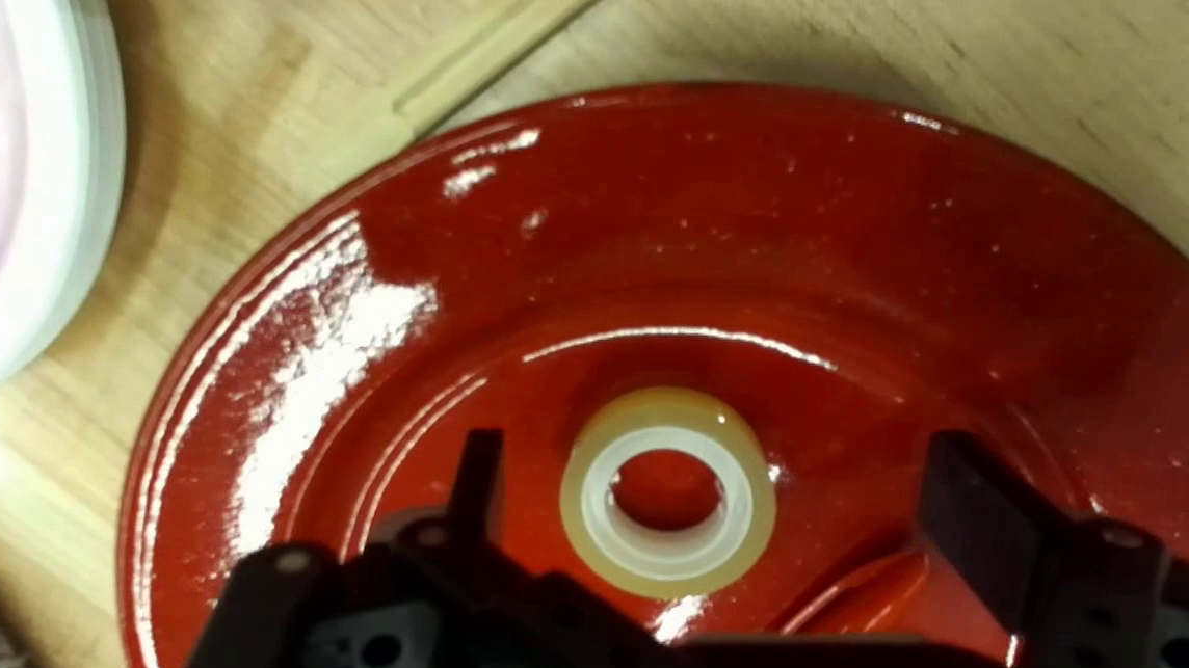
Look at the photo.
From this photo, how wide is the tape roll at x=667, y=550?
=> Approximately 4.5cm.
Say how far the tape roll at x=667, y=550 is from the red plate at x=730, y=209.
=> Around 7.7cm.
What distance is the tape roll at x=667, y=550 from the camera at?
=> It's roughly 17.0cm from the lens.
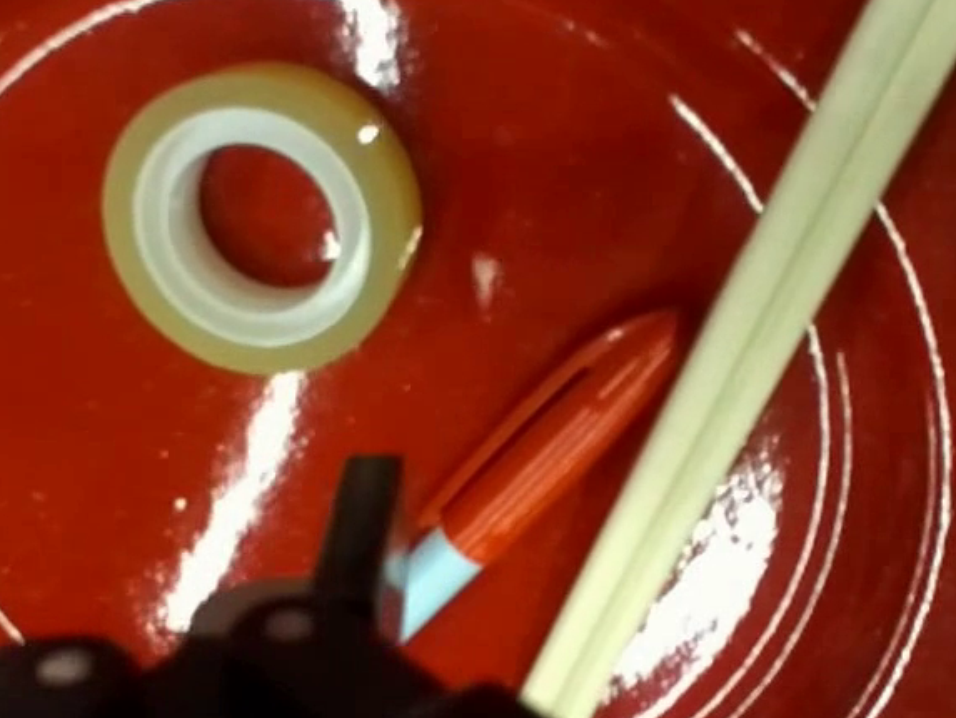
Say how far the tape roll at x=374, y=234 is from the red-capped marker at x=558, y=444.
=> Around 4.3cm.
What distance is the red-capped marker at x=558, y=444 from the camera at?
=> It's roughly 19.0cm from the lens.
